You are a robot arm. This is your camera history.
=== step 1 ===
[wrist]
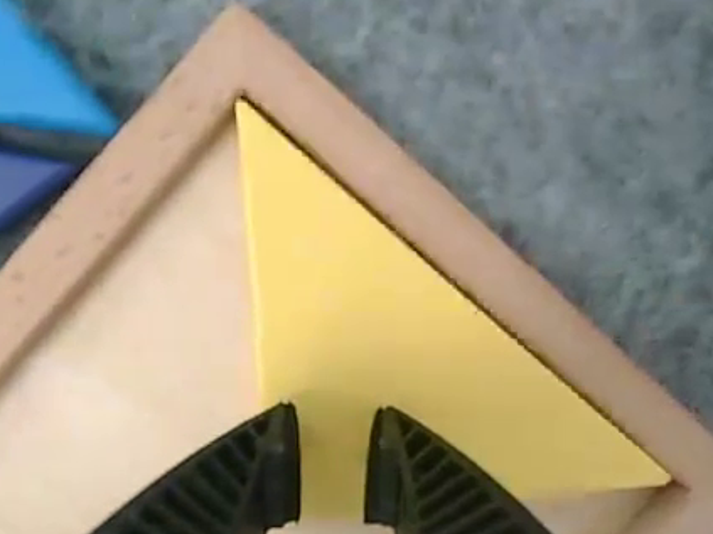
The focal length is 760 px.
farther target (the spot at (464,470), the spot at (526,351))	spot at (526,351)
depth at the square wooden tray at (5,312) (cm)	11.8
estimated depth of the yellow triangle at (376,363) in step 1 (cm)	12.4
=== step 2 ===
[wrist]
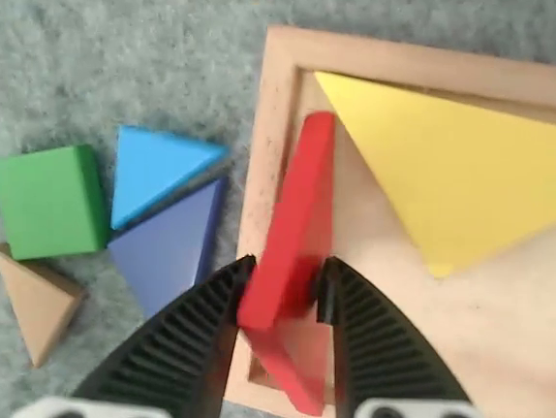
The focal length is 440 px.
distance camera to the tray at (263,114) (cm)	12.7
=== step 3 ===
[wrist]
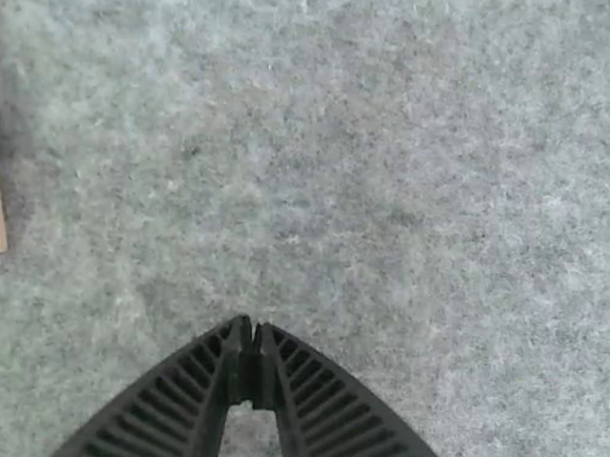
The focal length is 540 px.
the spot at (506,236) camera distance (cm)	17.3
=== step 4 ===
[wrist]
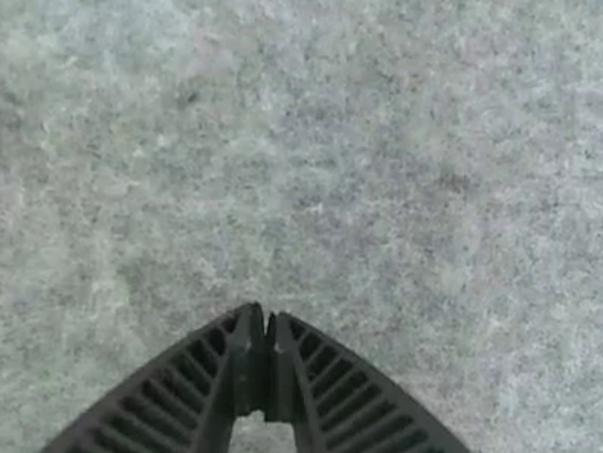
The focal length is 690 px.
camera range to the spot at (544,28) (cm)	17.4
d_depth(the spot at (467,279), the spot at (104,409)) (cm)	6.1
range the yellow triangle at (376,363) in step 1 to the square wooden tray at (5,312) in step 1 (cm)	5.9
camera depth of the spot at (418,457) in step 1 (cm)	10.8
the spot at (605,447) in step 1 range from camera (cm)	12.7
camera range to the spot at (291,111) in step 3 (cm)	16.0
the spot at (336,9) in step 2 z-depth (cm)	12.5
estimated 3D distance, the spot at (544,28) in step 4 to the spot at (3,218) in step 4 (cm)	13.5
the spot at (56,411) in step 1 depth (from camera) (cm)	12.7
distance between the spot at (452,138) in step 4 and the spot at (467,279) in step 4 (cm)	3.4
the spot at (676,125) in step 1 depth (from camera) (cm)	13.2
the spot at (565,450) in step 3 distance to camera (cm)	16.6
